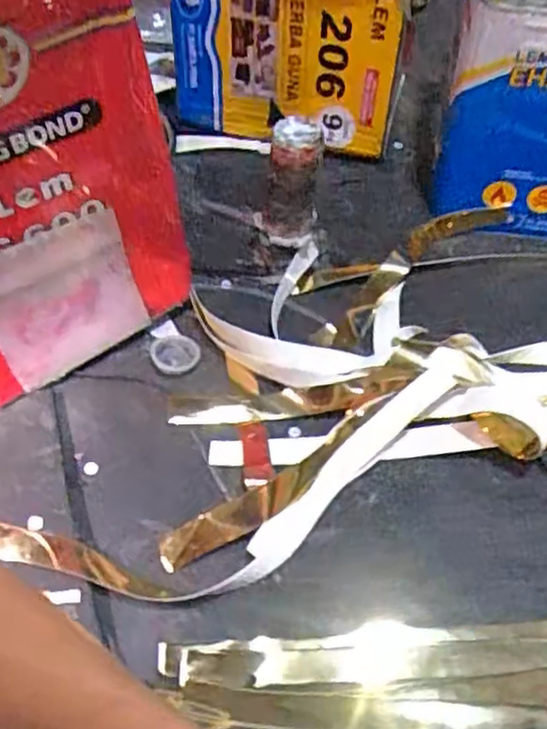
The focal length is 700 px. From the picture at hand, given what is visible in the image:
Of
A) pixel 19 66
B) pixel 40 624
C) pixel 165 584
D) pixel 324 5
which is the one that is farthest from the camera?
pixel 324 5

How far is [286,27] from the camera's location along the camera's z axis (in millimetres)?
757

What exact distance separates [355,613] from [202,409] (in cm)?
23.2

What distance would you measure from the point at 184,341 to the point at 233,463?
135 mm

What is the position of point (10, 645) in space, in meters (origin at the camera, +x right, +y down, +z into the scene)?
(-0.128, 0.138, 0.353)

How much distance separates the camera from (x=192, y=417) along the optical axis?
663 millimetres

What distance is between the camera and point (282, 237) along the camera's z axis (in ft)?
2.375

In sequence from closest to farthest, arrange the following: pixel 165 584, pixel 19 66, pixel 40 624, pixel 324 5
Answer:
pixel 40 624 → pixel 19 66 → pixel 165 584 → pixel 324 5

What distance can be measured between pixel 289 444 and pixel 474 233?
348 mm

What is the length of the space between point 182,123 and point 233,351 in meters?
0.393

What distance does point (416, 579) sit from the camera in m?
0.587

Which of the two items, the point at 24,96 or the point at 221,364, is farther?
the point at 221,364

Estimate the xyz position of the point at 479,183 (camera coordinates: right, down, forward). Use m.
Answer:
(0.230, -0.201, 0.773)

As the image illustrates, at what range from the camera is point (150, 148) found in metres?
0.610

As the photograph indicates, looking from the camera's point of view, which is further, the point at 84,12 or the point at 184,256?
the point at 184,256

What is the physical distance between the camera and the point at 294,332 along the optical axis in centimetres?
72.2

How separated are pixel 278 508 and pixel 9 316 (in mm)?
286

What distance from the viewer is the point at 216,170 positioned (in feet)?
2.788

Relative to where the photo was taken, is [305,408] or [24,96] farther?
[305,408]

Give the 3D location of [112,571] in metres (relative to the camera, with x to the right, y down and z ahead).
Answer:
(-0.130, 0.169, 0.582)

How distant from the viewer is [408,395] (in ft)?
2.082

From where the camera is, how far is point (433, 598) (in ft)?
1.894

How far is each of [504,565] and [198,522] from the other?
0.868ft
